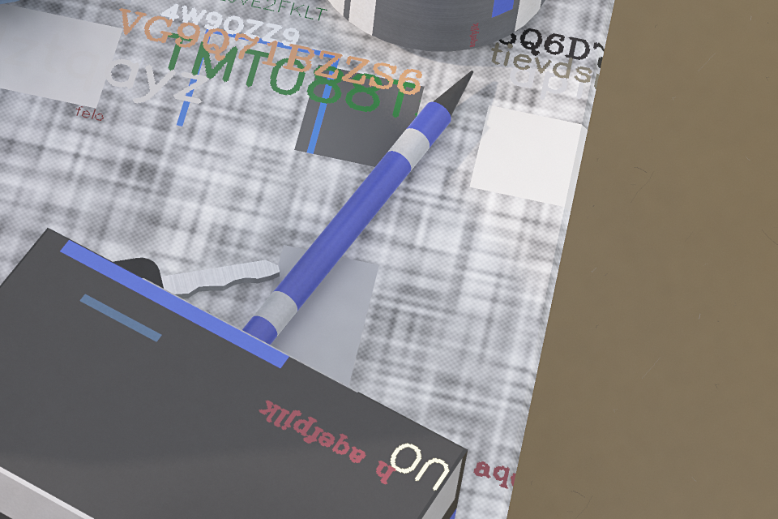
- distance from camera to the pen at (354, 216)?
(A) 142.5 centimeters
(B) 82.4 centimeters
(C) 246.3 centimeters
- B
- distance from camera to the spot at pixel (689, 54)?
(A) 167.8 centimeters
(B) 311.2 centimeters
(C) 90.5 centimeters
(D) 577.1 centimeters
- A
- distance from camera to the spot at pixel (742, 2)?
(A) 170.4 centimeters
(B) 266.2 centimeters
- A
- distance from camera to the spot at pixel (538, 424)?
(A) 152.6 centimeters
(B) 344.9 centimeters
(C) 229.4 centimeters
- A
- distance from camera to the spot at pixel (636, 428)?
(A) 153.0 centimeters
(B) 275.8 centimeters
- A
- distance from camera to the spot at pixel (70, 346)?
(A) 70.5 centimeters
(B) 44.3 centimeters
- A
